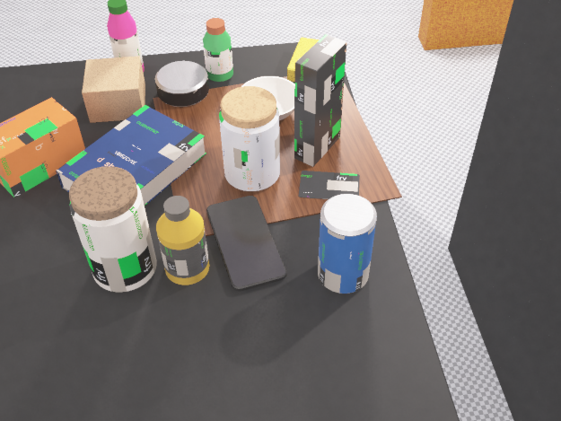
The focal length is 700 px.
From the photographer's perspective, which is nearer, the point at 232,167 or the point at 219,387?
the point at 219,387

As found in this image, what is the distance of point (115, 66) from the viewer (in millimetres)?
1111

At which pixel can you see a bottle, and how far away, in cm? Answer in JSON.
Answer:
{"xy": [122, 30], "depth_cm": 112.0}

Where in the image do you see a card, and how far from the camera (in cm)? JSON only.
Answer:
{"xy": [328, 184], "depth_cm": 101.3}

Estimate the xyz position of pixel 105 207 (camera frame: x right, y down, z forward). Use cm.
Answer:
(-19.6, -0.3, 78.6)

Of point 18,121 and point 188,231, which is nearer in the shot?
point 188,231

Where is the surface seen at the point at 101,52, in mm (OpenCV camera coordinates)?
(-607, -537, 2386)

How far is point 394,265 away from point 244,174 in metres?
0.241

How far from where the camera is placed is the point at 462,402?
4.971 feet

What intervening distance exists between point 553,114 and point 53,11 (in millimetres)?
1978

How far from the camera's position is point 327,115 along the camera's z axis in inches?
39.37

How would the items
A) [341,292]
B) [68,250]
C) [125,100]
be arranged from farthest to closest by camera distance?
[125,100], [68,250], [341,292]

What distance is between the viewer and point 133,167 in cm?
99.1

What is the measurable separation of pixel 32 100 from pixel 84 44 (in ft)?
4.432

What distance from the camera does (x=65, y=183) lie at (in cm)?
100.1

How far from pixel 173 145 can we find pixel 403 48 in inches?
61.14

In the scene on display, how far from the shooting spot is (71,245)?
946mm

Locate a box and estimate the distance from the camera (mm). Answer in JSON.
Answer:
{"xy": [30, 145], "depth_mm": 975}

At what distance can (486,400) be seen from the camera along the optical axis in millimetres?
1517

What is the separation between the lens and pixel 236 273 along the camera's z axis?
2.949ft
